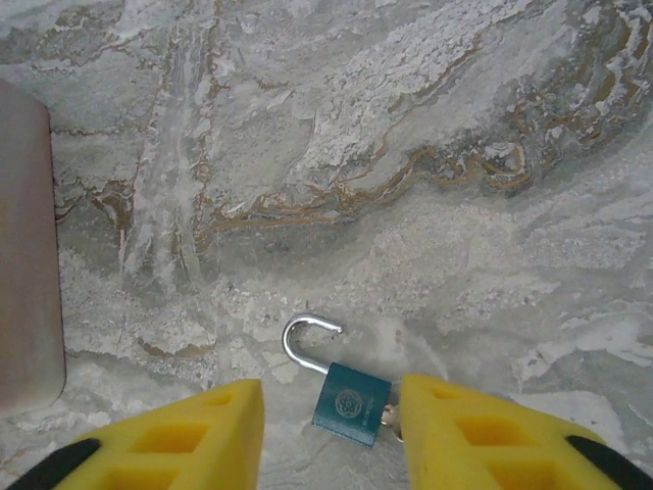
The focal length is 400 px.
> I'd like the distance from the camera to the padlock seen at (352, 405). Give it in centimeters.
14.9 centimeters
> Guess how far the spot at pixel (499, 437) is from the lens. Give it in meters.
0.072 meters
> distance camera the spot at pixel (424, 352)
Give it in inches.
6.2 inches
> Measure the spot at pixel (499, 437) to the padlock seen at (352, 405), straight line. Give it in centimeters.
8.4 centimeters
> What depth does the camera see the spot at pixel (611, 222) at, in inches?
5.9 inches
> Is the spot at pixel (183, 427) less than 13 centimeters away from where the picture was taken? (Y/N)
Y
